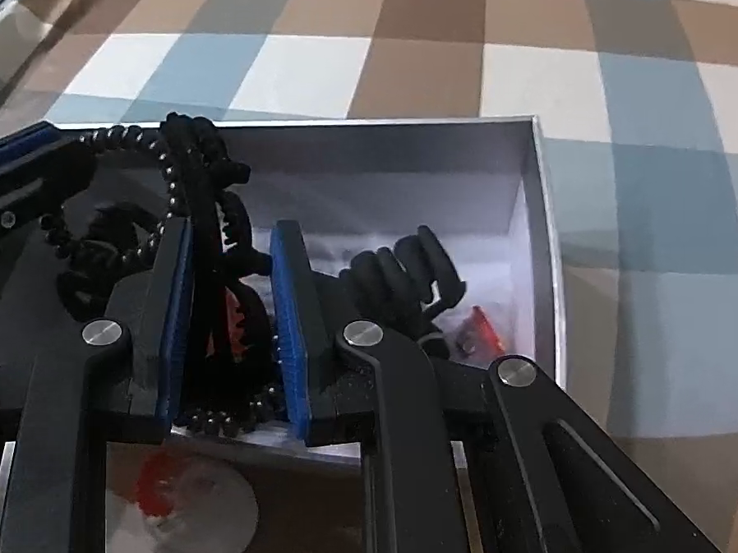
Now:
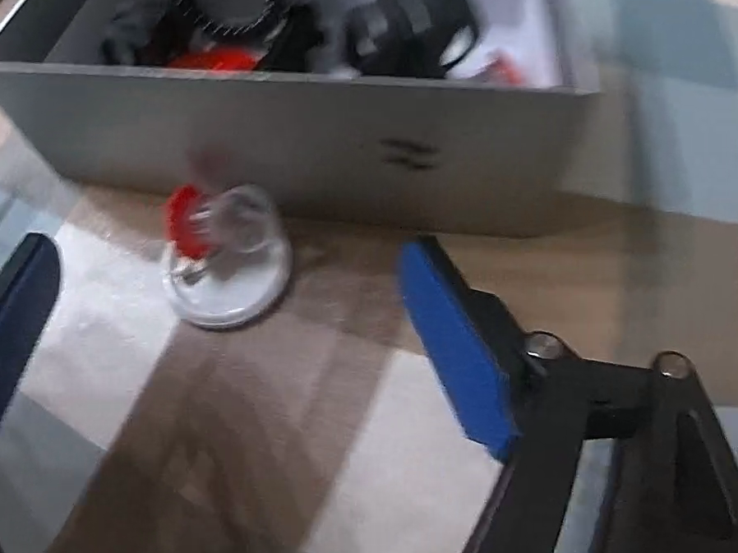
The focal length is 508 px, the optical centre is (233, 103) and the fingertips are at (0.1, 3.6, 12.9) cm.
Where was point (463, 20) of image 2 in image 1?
[445, 289]
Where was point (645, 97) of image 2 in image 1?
[638, 307]
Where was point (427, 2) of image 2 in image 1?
[407, 267]
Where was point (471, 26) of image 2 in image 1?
[454, 290]
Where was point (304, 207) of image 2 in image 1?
[270, 469]
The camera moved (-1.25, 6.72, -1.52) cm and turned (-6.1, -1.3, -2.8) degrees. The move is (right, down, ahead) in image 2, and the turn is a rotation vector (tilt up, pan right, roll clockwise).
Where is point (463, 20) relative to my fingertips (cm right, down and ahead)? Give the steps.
Match in image 1: (445, 289)
Lens distortion: too large to triangulate
Estimated depth ≈ 14.2 cm
Right of the camera ≈ 7.0 cm
Down from the camera ≈ -2.5 cm
From the fingertips = (right, down, depth) − fingertips = (7.0, -2.5, 14.2) − (0.1, 3.6, 12.9) = (6.9, -6.1, 1.3) cm
Would closing now pinch that exact spot? no
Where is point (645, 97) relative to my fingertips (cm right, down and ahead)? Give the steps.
Match in image 1: (638, 307)
Lens distortion: too large to triangulate
Estimated depth ≈ 14.5 cm
Right of the camera ≈ 15.6 cm
Down from the camera ≈ -0.2 cm
From the fingertips = (right, down, depth) − fingertips = (15.6, -0.2, 14.5) − (0.1, 3.6, 12.9) = (15.5, -3.8, 1.6) cm
Would closing now pinch that exact spot? no
